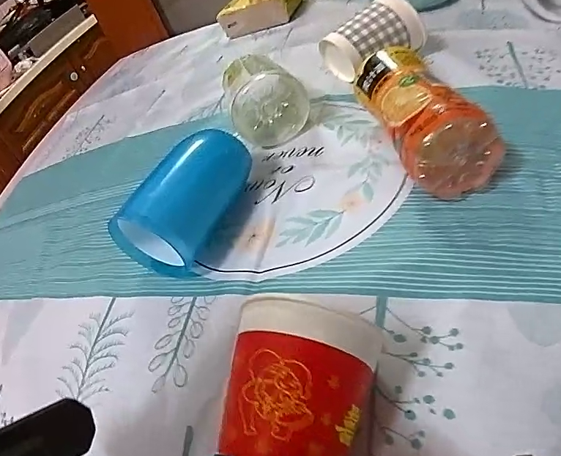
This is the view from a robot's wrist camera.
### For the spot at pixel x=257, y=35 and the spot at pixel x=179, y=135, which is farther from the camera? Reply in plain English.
It would be the spot at pixel x=257, y=35.

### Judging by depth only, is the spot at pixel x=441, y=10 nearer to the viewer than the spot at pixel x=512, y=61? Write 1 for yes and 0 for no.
0

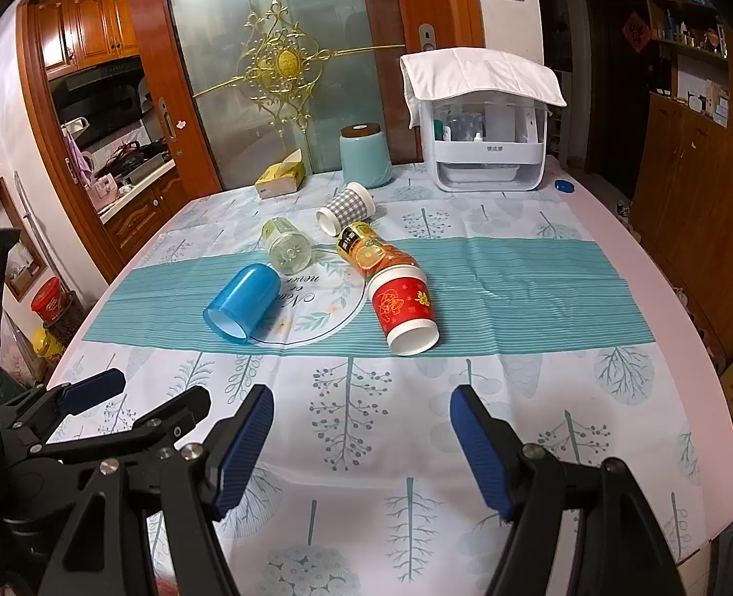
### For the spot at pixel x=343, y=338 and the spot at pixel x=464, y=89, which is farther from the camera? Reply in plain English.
It would be the spot at pixel x=464, y=89.

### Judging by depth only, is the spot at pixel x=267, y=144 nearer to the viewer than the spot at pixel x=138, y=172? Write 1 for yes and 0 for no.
1

